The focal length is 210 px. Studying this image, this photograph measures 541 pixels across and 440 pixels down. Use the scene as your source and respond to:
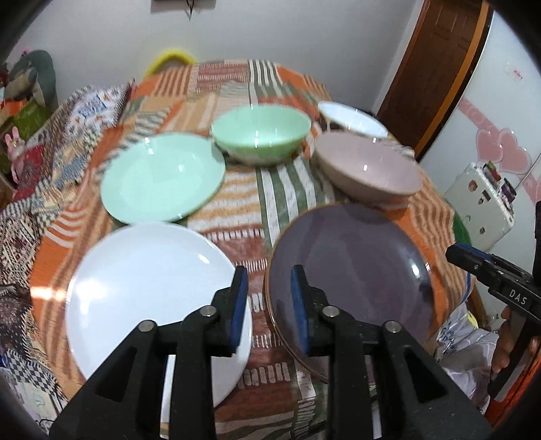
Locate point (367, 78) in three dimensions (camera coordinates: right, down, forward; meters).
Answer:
(1.011, -1.466, 1.640)

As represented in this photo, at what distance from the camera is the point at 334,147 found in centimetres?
28.1

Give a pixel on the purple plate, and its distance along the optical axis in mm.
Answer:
(351, 270), 192 mm

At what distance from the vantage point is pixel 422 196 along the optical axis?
11.06 inches

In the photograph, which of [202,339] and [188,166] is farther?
[188,166]

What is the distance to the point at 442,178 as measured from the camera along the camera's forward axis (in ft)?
3.38

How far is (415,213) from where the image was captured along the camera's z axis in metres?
0.26

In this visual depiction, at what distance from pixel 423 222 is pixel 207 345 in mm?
321

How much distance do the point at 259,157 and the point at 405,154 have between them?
0.30 meters

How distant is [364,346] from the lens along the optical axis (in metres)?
0.06

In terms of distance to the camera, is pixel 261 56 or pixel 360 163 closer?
pixel 360 163

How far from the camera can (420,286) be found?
7.11 inches

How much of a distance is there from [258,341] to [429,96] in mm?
2264

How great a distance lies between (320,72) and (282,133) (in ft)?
5.49

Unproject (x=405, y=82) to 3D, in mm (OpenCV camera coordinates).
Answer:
(1390, -1406, 1456)

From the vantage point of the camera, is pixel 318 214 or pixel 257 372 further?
pixel 318 214

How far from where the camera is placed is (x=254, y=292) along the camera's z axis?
183 mm

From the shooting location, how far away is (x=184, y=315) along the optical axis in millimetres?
160
